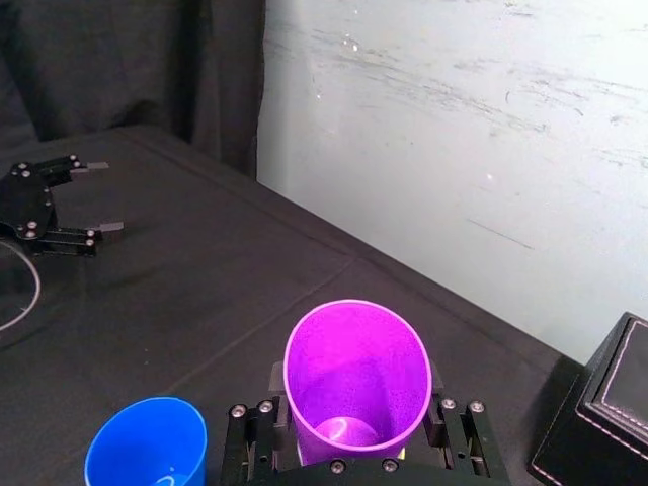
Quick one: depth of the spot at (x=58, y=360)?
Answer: 14.0 inches
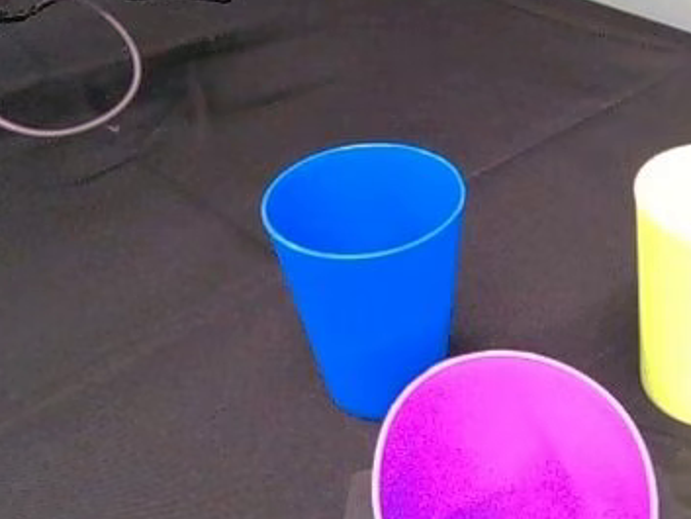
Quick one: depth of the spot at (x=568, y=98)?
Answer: 17.7 inches
